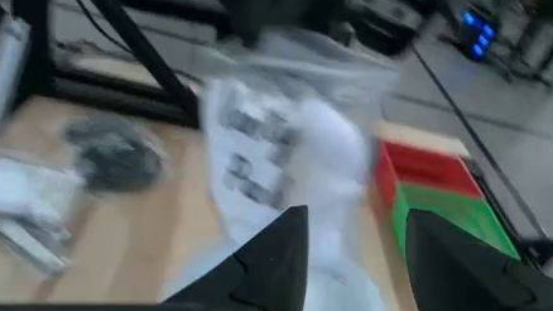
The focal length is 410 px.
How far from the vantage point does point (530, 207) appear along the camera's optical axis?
2.444 metres

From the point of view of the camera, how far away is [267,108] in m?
0.157

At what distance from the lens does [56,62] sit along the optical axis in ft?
2.085

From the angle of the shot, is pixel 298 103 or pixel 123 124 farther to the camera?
pixel 123 124

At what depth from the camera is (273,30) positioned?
0.174 metres

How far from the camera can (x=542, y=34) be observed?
460.4 cm

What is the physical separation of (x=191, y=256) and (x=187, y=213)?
6.4 centimetres

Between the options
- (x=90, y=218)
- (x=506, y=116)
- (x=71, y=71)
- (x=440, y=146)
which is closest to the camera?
(x=90, y=218)

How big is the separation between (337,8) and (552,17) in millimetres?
5170

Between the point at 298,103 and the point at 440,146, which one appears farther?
the point at 440,146

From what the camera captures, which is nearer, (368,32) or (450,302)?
(450,302)

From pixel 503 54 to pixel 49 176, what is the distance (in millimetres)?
5625

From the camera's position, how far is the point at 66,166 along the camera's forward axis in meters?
0.518

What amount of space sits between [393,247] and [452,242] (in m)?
0.498

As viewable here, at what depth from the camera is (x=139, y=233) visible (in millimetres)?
467

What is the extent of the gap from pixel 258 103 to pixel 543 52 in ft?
18.622

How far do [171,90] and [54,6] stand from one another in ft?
0.567

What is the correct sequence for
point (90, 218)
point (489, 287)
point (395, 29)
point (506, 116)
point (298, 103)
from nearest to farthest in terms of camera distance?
point (489, 287) < point (298, 103) < point (395, 29) < point (90, 218) < point (506, 116)

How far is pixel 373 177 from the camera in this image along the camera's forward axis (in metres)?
0.676

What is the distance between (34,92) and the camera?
23.95 inches

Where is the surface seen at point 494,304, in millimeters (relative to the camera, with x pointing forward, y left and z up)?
(59, -33, -23)

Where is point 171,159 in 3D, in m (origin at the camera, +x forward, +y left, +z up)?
(0.578, 0.142, -0.006)

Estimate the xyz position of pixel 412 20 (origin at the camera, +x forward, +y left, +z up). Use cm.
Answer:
(23.1, -8.0, 7.9)
